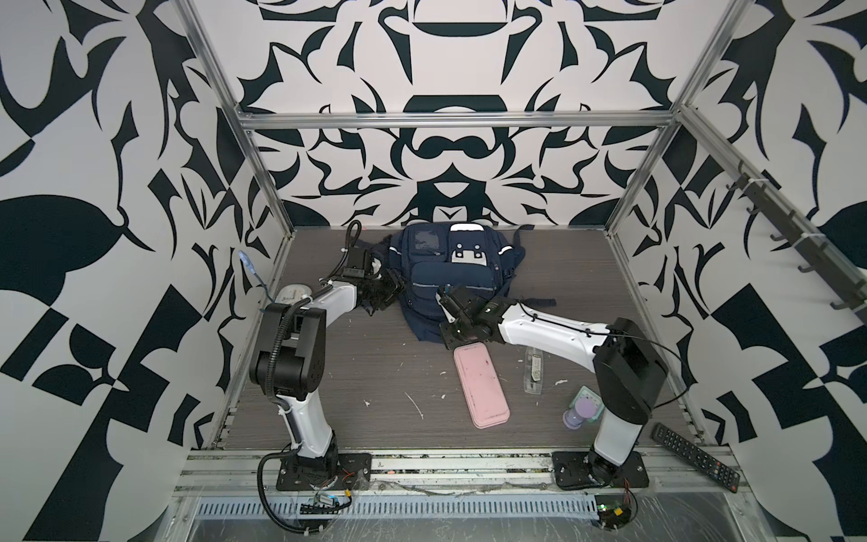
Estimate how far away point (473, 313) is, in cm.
69.3
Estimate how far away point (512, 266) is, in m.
1.068
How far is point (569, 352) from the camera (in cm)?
53.5
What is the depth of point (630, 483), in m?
0.738
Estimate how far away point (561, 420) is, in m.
0.828
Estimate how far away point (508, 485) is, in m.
0.744
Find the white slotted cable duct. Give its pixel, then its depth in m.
(539, 504), 0.723 m
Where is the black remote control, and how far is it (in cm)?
(682, 447), 77.7 cm
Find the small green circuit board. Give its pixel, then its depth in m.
(617, 516), 0.717 m
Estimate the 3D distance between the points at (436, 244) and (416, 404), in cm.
49.9
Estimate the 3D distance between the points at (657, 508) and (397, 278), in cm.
75.8
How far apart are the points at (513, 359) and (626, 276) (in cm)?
55.2
